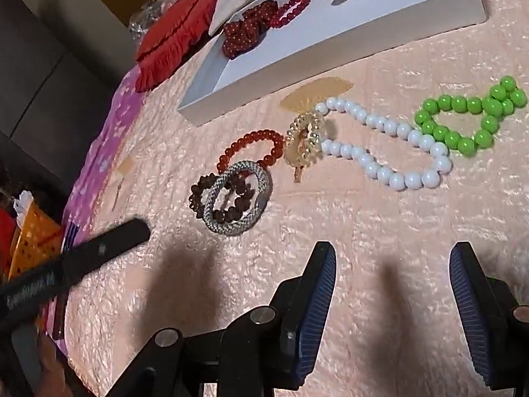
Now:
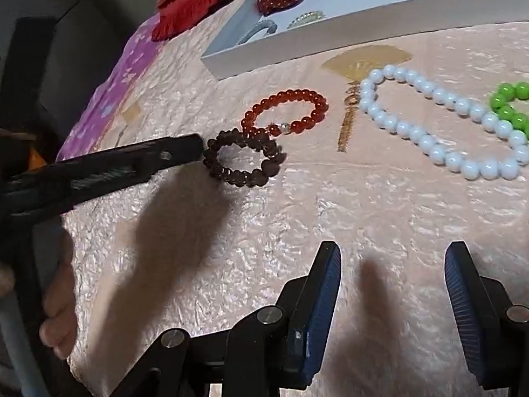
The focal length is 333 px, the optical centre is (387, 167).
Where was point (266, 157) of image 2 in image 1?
[238, 195]
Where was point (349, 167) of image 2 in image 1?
[304, 195]
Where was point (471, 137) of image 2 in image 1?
[401, 153]
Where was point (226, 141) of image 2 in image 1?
[206, 185]
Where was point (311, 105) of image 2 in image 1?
[271, 144]
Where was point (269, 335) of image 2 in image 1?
on the gripper
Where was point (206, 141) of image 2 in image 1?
[190, 187]
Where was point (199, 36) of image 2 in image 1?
[177, 85]
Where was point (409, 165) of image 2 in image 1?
[350, 187]
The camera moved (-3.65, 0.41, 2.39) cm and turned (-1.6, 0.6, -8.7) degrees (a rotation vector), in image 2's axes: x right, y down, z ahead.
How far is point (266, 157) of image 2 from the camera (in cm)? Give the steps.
In image 1: (238, 195)
Lens distortion: too large to triangulate
Depth by eye ≈ 21.3 cm
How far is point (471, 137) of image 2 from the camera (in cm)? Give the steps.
In image 1: (401, 153)
Lens distortion: small
With the camera's turn undone = (401, 153) rotated by (1.6, -0.6, 8.7) degrees = (400, 146)
Shift in x = 400 − 471 = -71 px
Pixels from centre = 400 − 387 = 13 px
Depth = (focal length × move right − pixels from centre × move ahead) ÷ shift = (333 × (-3.65) − 13 × 2.39) ÷ (-71) = (-1215.45 − 31.07) ÷ (-71) = -1246.52 ÷ (-71) = 17.6 cm
